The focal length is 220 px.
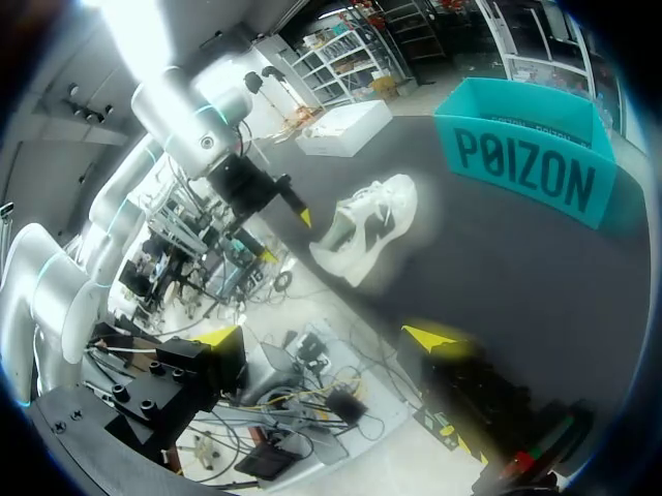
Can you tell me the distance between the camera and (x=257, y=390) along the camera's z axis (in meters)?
0.936

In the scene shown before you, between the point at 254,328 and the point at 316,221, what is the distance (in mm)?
1394

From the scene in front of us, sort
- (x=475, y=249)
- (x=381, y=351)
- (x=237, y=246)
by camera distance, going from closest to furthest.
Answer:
(x=475, y=249) < (x=381, y=351) < (x=237, y=246)

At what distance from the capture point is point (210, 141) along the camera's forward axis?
0.781 feet

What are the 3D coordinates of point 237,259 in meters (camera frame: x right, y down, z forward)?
(-0.919, 0.097, 2.180)

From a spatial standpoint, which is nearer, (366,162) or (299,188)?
(366,162)

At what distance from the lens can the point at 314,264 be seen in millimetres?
545

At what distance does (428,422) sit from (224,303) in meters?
2.122

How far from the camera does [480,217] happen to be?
1.131ft

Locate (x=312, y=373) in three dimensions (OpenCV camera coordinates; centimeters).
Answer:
(-6.3, 65.6, 103.6)

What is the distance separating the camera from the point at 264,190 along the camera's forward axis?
280mm

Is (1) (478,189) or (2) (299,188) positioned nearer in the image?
(1) (478,189)

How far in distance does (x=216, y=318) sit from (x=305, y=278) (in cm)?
124.5

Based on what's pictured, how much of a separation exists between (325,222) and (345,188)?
13.4cm

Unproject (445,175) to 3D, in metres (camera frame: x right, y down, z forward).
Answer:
(0.294, -0.184, 0.452)

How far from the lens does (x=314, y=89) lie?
4.178 meters

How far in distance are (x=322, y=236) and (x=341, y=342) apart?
723 millimetres

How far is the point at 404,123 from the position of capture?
693mm

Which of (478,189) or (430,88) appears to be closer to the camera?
(478,189)

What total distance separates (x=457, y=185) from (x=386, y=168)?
23.7 centimetres

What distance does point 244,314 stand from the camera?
1871mm

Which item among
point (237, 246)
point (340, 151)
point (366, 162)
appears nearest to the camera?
point (366, 162)

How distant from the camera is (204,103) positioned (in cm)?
22.1
